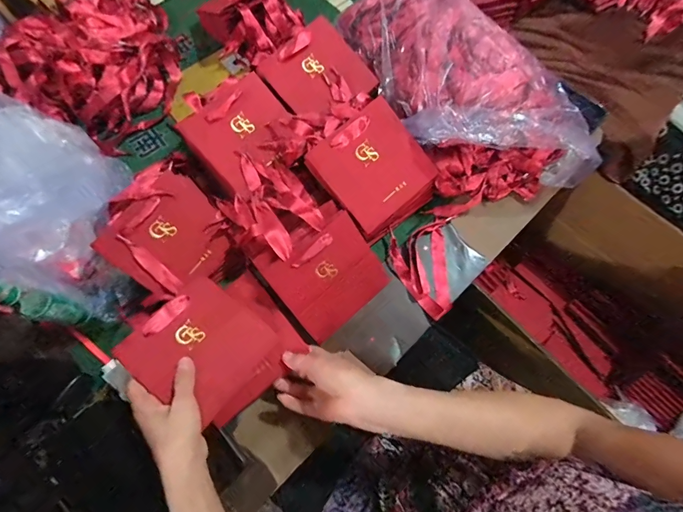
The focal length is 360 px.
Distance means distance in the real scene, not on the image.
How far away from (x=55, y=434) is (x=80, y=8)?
0.69m

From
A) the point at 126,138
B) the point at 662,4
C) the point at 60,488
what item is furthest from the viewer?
the point at 662,4

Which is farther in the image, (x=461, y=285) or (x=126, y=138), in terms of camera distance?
(x=126, y=138)

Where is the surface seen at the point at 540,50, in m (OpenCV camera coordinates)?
(0.396, -0.410, 0.697)

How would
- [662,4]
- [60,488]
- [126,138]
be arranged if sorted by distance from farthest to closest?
[662,4], [126,138], [60,488]

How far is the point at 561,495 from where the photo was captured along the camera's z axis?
0.30m

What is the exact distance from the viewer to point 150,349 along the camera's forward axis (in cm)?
42.3

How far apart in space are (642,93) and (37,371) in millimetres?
1052

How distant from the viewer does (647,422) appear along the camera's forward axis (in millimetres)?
667

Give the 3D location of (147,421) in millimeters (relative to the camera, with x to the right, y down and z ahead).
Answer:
(-197, 167, 372)

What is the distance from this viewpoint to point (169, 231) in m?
0.48

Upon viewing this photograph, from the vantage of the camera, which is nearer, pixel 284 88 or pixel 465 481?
pixel 465 481

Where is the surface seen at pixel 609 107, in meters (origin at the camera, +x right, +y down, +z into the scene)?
(0.476, -0.267, 0.634)

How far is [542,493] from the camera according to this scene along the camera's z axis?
1.035ft

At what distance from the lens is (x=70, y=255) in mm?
505

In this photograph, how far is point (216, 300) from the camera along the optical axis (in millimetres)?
478

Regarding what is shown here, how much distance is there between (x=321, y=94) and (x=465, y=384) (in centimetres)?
48.8

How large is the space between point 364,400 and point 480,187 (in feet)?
1.20

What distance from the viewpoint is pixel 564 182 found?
56.9cm

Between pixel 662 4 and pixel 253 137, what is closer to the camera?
pixel 253 137

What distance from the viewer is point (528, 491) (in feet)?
1.08

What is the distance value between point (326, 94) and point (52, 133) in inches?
15.52

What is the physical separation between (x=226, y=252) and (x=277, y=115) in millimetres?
218
